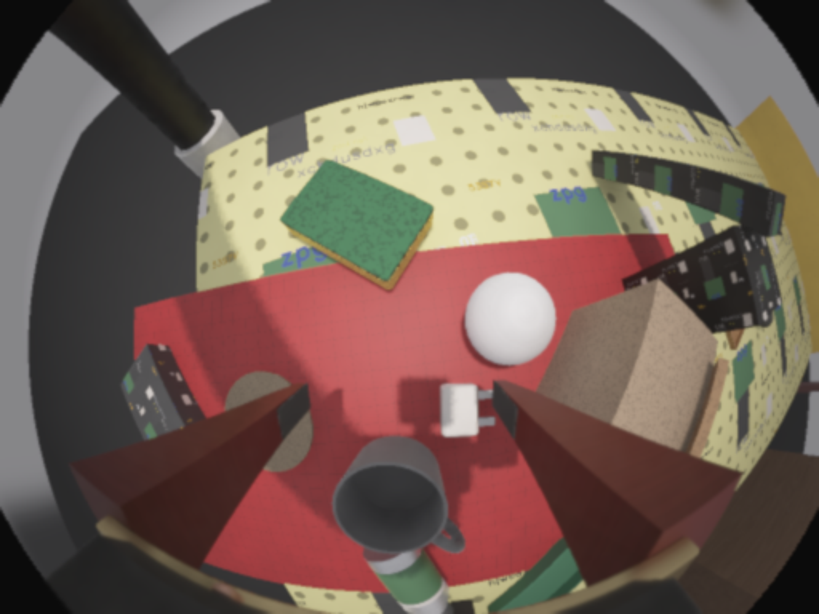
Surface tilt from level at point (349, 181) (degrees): 0 deg
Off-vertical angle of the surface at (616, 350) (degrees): 0 deg
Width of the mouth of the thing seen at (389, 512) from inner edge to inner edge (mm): 70 mm
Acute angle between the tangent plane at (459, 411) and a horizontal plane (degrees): 0 deg
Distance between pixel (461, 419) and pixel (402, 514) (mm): 101 mm
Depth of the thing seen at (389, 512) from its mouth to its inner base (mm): 60 mm
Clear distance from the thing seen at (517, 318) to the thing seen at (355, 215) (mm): 58 mm
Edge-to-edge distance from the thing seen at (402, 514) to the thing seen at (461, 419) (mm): 19 mm
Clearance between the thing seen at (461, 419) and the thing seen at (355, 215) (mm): 89 mm
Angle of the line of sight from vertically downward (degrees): 10 deg
